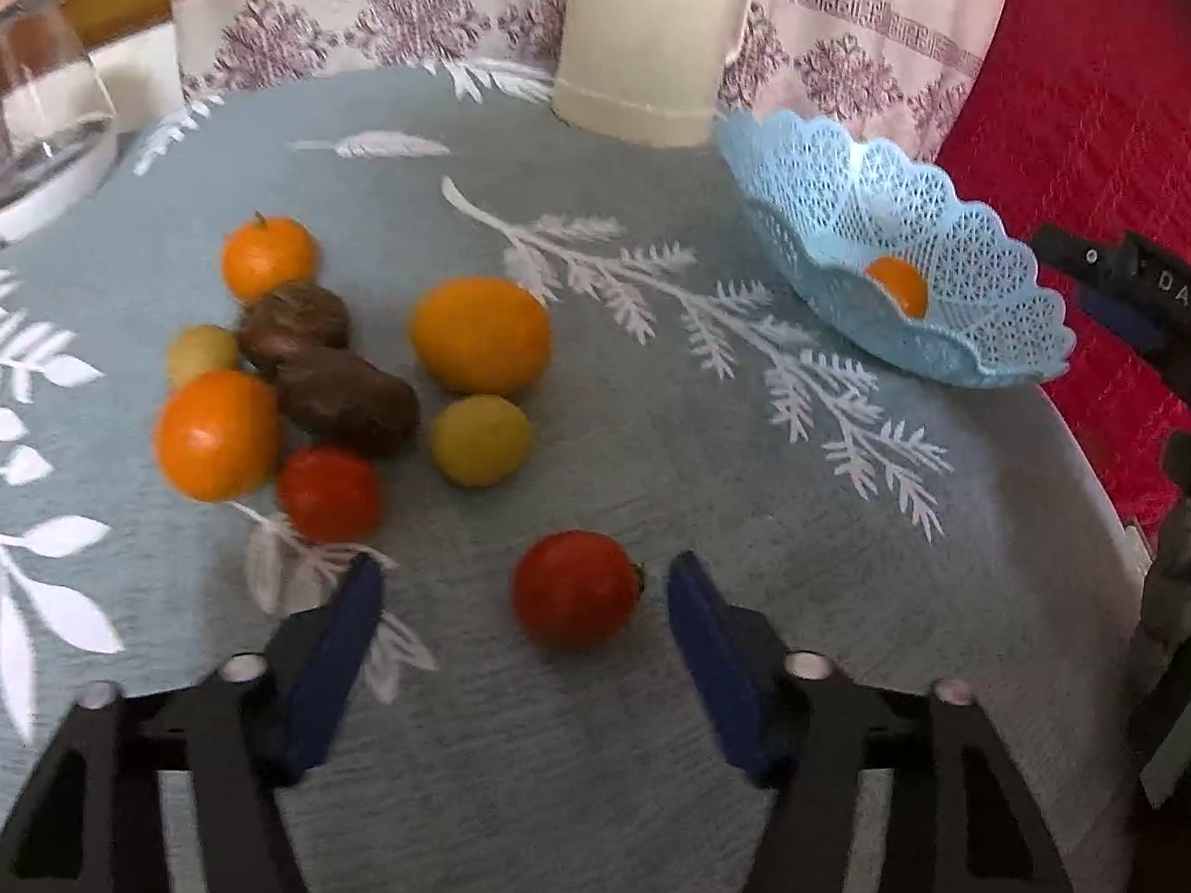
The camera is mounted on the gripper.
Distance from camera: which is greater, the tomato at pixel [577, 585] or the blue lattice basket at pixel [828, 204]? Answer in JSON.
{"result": "blue lattice basket"}
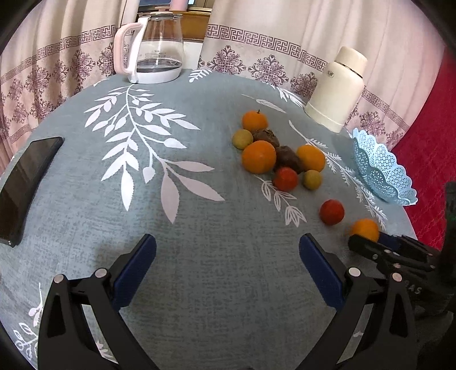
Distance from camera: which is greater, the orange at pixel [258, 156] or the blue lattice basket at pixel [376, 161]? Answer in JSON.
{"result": "blue lattice basket"}
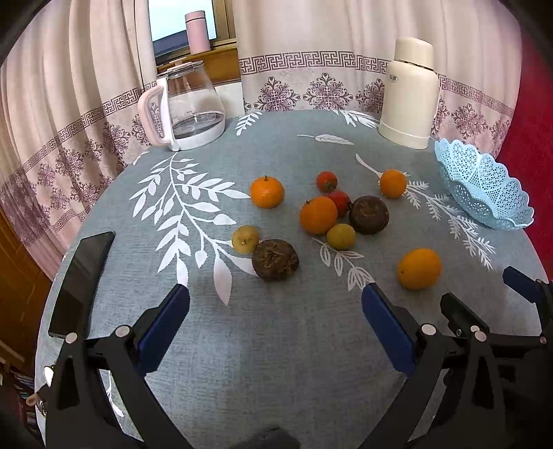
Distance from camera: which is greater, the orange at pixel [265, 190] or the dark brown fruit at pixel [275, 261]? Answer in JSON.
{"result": "orange"}
